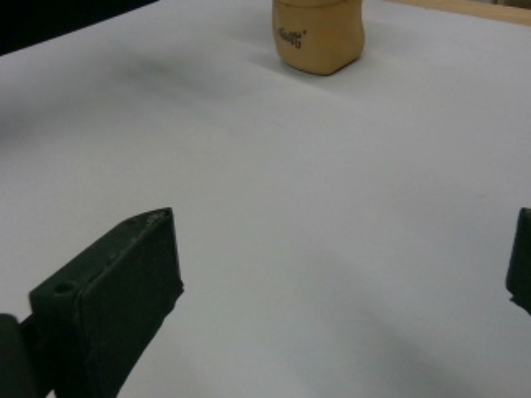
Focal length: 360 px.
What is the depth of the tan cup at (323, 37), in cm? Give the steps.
Physical size ≈ 7.9 cm
Edge pixels: (274, 37), (364, 37)
Apparent size = 364 − 274 = 90 px
Depth = focal length × physical size ÷ apparent size = 360 × 7.9 ÷ 90 = 31.6 cm
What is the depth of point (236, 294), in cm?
17.4
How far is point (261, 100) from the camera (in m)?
0.303
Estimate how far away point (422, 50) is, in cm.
32.8
